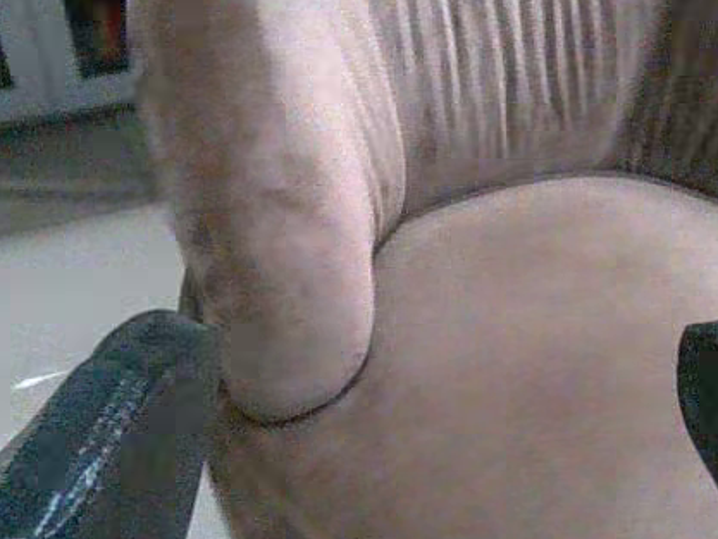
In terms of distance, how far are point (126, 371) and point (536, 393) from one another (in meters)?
0.501

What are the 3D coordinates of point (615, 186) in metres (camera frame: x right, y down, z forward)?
(0.302, -0.097, 0.807)

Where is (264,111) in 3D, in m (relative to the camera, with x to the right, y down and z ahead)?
(-0.060, -0.100, 0.450)

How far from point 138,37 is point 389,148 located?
0.247 metres

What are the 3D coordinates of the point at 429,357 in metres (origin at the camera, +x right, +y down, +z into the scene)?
(0.059, 0.073, 0.572)

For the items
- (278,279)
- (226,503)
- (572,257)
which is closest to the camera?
(278,279)

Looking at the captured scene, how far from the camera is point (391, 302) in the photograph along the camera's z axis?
2.067 ft

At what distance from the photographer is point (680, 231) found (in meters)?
0.730

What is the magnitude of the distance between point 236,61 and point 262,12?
49 mm

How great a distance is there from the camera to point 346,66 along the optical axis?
0.558m

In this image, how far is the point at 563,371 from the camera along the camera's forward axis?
556mm

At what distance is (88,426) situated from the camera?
0.222 ft

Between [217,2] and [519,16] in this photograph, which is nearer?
[217,2]

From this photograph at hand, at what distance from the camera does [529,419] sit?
0.524 m

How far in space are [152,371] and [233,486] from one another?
1.626ft

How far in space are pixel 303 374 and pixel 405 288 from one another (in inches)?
7.46

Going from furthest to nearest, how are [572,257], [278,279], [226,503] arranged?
[572,257] > [226,503] > [278,279]

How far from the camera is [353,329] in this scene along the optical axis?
497mm

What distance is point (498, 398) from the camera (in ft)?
1.766

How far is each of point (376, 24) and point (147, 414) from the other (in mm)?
594

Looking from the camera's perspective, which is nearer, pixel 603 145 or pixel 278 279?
pixel 278 279

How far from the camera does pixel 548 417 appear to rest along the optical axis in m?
0.523
